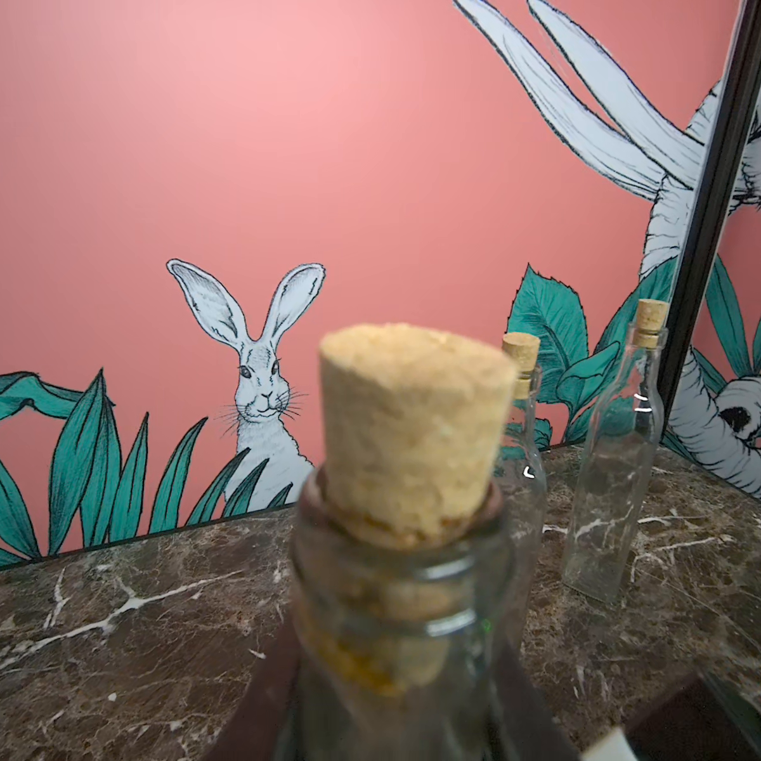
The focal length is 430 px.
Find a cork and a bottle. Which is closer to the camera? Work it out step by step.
Cork: pixel (434, 392), depth ≈ 5.4 cm
Bottle: pixel (629, 410), depth ≈ 36.2 cm
Compare the depths: 5.4 < 36.2
Closer: cork
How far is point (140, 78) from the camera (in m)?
0.387
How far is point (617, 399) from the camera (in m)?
0.368
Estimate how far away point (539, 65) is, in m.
0.517
